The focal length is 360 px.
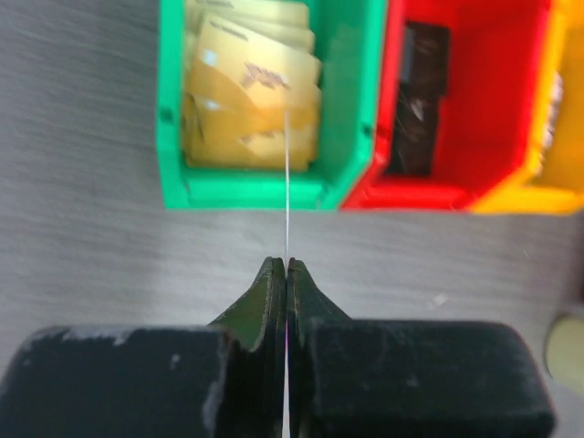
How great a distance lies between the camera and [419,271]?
1.107ft

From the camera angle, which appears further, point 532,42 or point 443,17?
point 443,17

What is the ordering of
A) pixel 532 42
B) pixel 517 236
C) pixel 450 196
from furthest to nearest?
pixel 517 236
pixel 450 196
pixel 532 42

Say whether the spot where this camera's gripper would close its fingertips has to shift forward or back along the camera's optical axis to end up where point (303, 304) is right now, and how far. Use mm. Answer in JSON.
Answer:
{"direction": "back", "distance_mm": 57}

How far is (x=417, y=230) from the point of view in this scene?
328 mm

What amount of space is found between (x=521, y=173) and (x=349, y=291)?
0.162 metres

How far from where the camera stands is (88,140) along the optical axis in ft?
0.786

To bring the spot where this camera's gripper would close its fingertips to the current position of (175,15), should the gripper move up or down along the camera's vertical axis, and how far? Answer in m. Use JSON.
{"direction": "up", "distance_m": 0.117}

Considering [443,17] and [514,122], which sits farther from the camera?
[443,17]

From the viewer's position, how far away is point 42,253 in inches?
9.65

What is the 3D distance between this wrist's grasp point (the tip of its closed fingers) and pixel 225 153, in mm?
131

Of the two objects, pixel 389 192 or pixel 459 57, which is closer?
pixel 389 192

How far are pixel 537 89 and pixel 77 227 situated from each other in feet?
1.074

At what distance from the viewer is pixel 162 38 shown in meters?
0.172

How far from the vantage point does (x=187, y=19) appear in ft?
0.764

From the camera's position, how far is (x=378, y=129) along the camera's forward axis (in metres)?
0.211

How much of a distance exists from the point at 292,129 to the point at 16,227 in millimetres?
200

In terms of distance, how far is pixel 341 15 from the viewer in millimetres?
231

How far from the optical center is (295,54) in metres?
0.254

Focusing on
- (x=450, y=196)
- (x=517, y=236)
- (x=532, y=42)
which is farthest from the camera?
(x=517, y=236)

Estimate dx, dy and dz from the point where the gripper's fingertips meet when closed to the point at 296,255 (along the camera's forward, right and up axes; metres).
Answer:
(0.150, 0.006, -0.011)

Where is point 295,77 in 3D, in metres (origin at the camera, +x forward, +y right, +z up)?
(0.256, 0.002, 0.103)

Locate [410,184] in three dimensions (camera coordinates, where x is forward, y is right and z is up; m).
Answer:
(0.277, 0.091, 0.028)

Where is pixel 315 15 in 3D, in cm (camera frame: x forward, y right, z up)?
(26.3, 1.6, 15.1)

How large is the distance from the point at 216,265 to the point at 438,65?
24.4cm

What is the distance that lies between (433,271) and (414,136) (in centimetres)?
13.1

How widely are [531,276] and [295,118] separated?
0.311 metres
